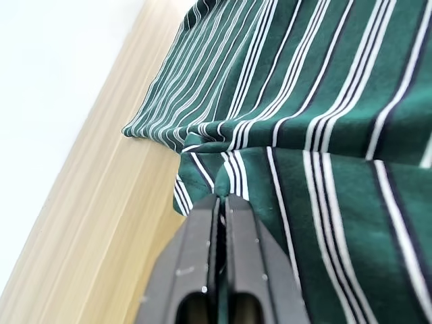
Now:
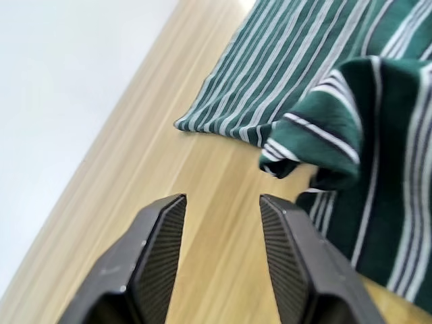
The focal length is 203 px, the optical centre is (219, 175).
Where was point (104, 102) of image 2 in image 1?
[51, 141]
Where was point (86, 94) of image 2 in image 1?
[29, 136]
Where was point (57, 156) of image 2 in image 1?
[5, 209]
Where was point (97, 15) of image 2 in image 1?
[30, 53]
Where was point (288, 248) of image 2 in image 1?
on the gripper
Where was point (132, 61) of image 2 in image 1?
[78, 94]
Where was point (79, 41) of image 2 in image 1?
[14, 82]
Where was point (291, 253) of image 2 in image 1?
on the gripper
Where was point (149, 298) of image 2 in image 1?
on the gripper
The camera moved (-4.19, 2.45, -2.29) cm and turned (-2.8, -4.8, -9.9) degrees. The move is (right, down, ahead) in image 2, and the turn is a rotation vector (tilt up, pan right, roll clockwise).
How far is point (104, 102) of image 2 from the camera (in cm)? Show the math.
In image 1: (51, 141)
Lens distortion: small
Corrected for the turn = (51, 141) rotated by (2.8, 4.8, 9.9) degrees = (85, 107)
Disparity in x = 85 − 104 = -19 px
Pixels from centre = 85 − 219 = -134 px
Depth = (focal length × move right − pixels from centre × move ahead) ÷ disparity = (203 × (-4.19) − (-134) × (-2.29)) ÷ (-19) = (-850.57 − 306.86) ÷ (-19) = -1157.43 ÷ (-19) = 60.9 cm
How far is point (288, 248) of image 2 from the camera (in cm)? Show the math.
In image 1: it moves with the camera, so can't triangulate
Depth by eye ≈ 6.4 cm
